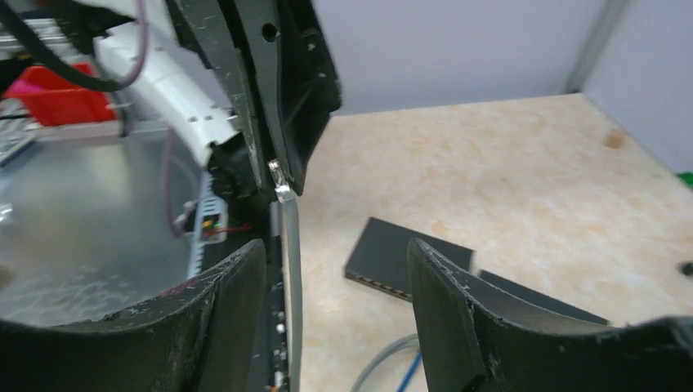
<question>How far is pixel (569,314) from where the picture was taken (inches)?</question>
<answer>17.1in</answer>
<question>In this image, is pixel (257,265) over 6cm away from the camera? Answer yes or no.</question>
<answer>yes</answer>
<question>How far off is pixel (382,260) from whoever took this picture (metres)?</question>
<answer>0.487m</answer>
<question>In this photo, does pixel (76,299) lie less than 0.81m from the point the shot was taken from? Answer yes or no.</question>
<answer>yes</answer>
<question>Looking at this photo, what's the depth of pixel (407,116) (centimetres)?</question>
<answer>75.3cm</answer>
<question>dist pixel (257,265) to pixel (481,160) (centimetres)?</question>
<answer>60.9cm</answer>
